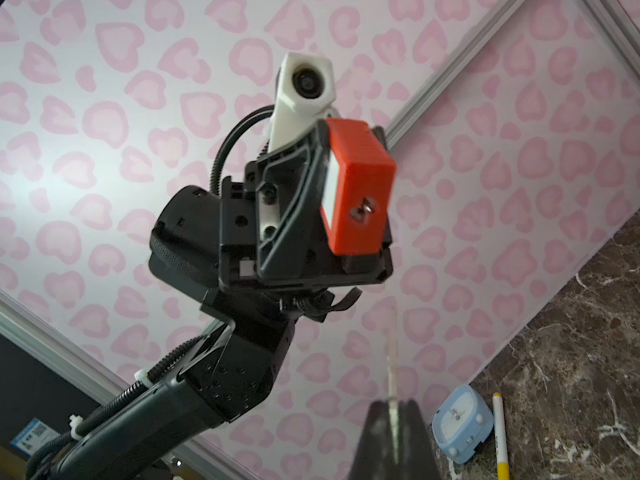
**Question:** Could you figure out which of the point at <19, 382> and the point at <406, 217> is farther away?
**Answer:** point at <19, 382>

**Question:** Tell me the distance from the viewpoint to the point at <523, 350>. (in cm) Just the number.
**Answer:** 57.9

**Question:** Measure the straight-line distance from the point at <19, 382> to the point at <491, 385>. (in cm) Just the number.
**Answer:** 87.0

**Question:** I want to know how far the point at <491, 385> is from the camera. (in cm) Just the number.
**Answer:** 59.7

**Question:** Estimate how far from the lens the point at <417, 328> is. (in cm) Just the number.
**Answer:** 71.1

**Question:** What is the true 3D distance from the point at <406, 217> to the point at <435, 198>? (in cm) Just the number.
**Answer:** 6.2

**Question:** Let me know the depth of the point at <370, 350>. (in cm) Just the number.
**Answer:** 73.1

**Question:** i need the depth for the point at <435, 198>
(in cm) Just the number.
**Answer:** 64.8

